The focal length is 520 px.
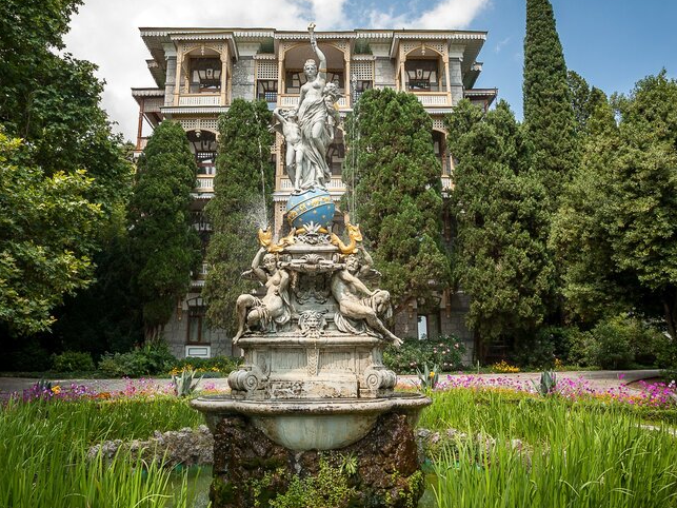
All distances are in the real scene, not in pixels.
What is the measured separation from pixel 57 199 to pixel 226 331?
11.4 m

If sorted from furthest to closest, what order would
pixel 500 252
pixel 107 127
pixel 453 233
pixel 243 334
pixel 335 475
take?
pixel 453 233 → pixel 500 252 → pixel 107 127 → pixel 243 334 → pixel 335 475

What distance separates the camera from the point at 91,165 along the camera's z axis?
640 inches

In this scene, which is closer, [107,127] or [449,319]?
[107,127]

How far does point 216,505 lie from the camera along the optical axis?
5.40 metres

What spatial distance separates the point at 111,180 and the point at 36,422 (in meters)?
14.0

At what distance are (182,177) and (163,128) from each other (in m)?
2.70

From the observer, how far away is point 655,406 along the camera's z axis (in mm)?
10044

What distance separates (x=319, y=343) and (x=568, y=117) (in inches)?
962

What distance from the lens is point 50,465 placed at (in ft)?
10.2

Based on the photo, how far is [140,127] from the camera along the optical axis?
2818 centimetres

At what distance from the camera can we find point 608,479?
11.6 ft

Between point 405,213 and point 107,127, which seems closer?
point 107,127

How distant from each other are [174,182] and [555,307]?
16.7 metres

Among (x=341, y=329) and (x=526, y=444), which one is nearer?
(x=526, y=444)

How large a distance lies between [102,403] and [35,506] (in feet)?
18.2

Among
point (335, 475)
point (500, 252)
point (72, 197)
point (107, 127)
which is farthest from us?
point (500, 252)

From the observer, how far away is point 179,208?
2248 cm

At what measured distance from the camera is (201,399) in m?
5.90

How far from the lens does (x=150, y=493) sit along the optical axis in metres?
3.11

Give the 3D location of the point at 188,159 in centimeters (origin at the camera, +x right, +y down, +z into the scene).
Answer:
(-703, -442, 2373)

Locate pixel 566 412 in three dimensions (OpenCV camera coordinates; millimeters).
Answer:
(2079, 1450, 4985)

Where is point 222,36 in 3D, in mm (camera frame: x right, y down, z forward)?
(-6102, -11390, 26547)
